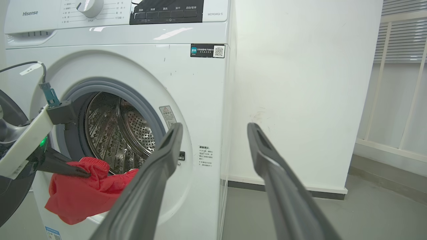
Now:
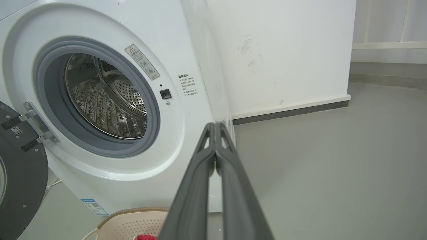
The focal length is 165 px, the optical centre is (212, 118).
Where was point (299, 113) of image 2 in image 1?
hidden
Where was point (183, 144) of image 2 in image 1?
[179, 209]
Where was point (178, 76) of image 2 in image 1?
[199, 146]
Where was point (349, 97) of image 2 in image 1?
[345, 191]
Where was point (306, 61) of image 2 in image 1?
[311, 145]
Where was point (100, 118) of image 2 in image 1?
[101, 145]
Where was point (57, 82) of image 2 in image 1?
[81, 107]
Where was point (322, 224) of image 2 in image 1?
out of view
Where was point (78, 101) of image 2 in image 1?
[89, 123]
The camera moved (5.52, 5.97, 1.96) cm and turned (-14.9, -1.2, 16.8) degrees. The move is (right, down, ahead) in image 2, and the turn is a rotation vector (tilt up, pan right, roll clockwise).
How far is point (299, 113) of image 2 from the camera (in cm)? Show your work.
Same point in image 1: hidden, so can't triangulate
Estimated depth ~ 100.8 cm
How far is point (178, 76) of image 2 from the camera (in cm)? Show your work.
Same point in image 1: (199, 146)
Lens distortion: small
With the camera's turn undone = (199, 146) rotated by (14.9, 1.2, -16.8) degrees = (205, 105)
Shift in y = 105 - 76 = 29 px
Pixels from centre = 105 - 118 = -13 px
Depth = (focal length * move down - pixels from centre * move ahead) / shift = (165 * 5.97 - (-13) * 1.96) / 29 = (985.05 - (-25.48)) / 29 = 1010.53 / 29 = 34.8 cm
